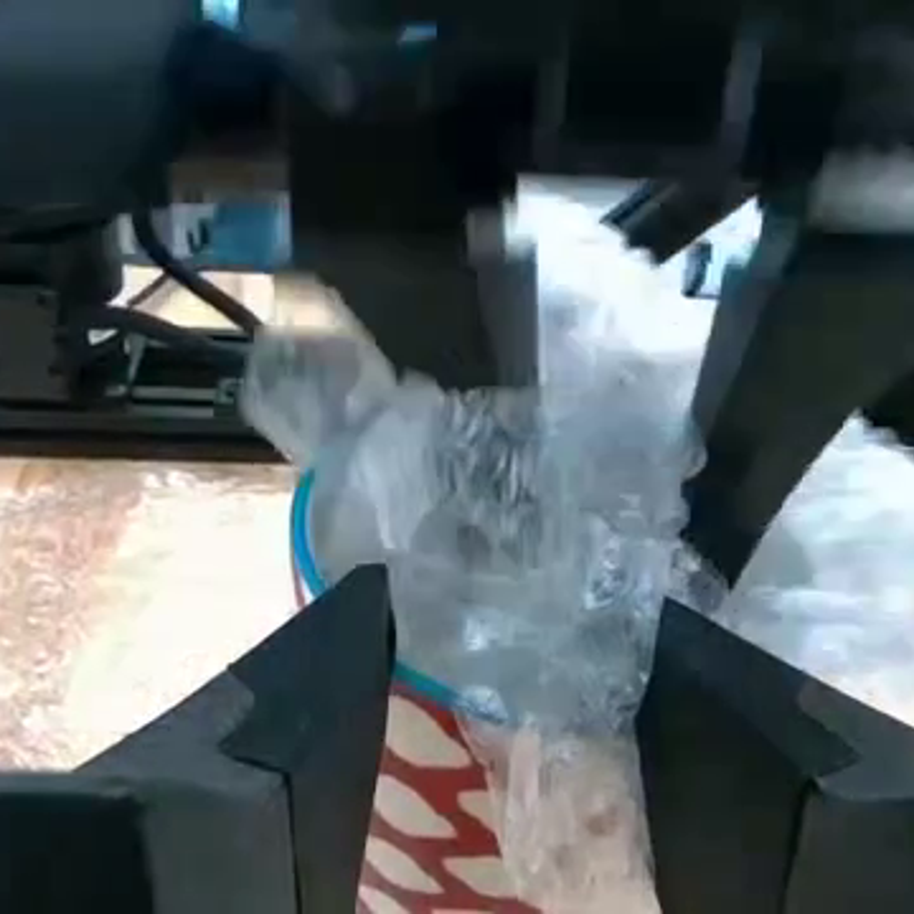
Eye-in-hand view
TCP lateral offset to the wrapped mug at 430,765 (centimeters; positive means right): -0.9
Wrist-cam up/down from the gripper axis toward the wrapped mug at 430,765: down
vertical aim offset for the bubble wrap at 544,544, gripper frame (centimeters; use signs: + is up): 0.9
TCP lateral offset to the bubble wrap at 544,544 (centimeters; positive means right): 0.6
